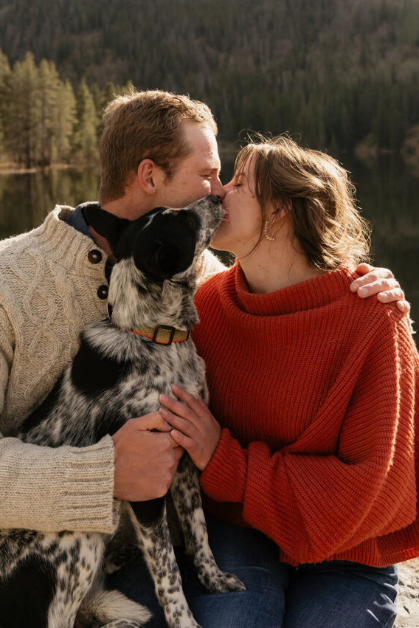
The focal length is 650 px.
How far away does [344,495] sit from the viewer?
8.23ft

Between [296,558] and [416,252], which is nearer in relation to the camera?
[296,558]

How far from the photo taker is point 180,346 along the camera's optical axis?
9.62 ft

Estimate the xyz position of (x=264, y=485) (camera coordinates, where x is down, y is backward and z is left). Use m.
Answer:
(0.70, -2.63, -0.22)

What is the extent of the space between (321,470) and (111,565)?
1020 millimetres

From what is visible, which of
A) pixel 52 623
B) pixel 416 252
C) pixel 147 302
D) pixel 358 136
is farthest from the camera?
pixel 358 136

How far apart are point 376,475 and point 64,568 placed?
4.07 feet

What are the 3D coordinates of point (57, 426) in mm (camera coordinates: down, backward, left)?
(476, -2747, 644)

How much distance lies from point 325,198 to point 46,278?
1.35m

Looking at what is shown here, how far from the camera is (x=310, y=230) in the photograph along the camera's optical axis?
9.93ft

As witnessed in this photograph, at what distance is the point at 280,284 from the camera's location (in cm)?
315

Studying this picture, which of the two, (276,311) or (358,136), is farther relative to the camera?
(358,136)

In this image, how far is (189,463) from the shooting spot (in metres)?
2.85

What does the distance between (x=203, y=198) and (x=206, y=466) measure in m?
1.23

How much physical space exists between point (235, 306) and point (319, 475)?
3.04 feet

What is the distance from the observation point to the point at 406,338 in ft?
9.10

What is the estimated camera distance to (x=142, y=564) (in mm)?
2810

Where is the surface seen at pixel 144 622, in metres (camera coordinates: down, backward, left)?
(1.18, -2.46, 0.25)

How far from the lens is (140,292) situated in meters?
2.84

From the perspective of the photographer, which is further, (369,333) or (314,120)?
(314,120)

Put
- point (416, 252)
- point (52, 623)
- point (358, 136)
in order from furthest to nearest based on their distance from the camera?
point (358, 136), point (416, 252), point (52, 623)

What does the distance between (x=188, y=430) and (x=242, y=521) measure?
58cm

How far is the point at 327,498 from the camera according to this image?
2539 mm
